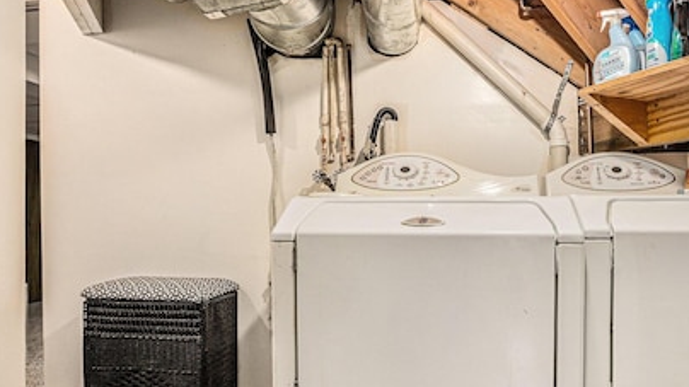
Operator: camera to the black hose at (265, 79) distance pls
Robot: 1.96 meters
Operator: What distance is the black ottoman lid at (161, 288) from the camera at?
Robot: 1.79 meters
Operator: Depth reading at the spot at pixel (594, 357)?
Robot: 1.14 meters
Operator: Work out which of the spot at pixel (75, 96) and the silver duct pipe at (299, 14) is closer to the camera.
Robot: the silver duct pipe at (299, 14)
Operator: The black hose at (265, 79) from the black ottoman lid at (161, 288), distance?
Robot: 0.75 meters
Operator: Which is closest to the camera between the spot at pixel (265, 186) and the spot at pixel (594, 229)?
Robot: the spot at pixel (594, 229)
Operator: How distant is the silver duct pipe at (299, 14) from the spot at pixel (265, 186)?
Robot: 0.59 meters
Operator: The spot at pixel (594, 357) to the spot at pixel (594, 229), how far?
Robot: 0.25 meters
